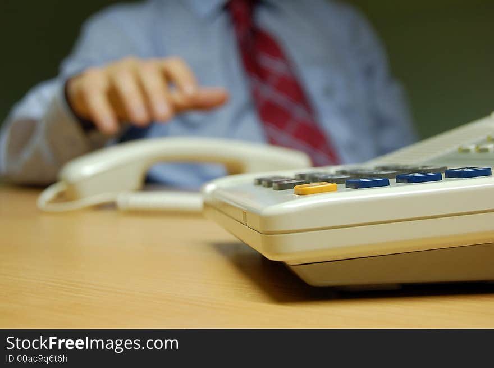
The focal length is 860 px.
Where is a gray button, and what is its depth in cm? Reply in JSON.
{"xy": [429, 169], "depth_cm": 32.7}
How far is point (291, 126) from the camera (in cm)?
84.6
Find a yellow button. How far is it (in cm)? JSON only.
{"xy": [315, 188], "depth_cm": 30.2}
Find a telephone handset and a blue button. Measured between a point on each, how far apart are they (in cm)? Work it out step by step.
Telephone handset: at (145, 153), depth ≈ 59.4 cm
Blue button: at (419, 177), depth ≈ 30.4 cm
Difference in the image plane ≈ 13.2 cm
Depth difference = 59.4 - 30.4 = 29.0 cm
Total distance = √(difference in the image plane² + depth difference²) = √(13.2² + 29.0²) = 31.9 cm
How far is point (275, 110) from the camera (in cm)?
85.2
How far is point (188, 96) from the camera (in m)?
0.60
